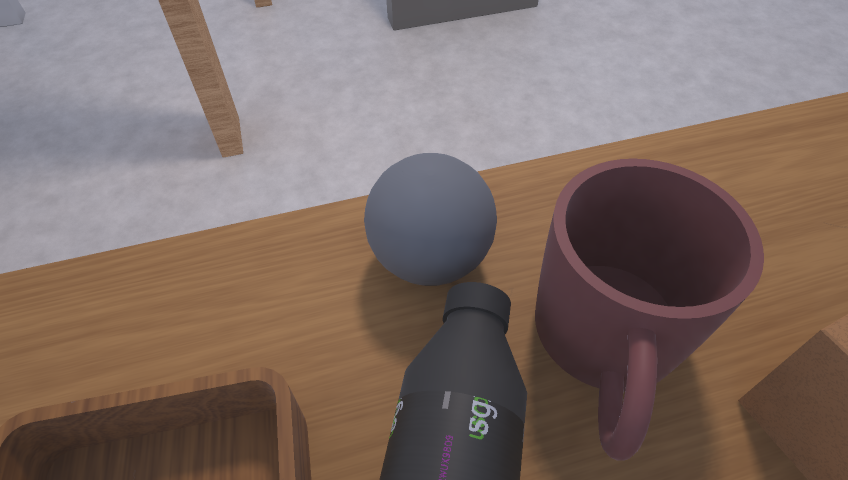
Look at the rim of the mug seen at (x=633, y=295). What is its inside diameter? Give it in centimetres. 7.1
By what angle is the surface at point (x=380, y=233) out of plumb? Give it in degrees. 23
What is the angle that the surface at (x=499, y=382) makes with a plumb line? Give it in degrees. 60
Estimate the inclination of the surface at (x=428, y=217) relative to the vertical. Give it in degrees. 54
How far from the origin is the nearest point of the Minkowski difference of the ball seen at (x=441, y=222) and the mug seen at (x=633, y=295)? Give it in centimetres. 2.6
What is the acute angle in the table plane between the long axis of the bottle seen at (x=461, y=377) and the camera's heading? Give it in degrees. 12
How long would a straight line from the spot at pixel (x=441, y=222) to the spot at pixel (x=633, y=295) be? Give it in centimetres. 11.3
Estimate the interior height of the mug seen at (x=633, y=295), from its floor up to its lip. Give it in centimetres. 7.1
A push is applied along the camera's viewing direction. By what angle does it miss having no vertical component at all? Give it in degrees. 52
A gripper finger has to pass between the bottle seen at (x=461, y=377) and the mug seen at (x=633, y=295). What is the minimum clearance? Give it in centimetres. 1.4
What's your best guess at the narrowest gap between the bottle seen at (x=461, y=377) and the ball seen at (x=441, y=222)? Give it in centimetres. 0.8
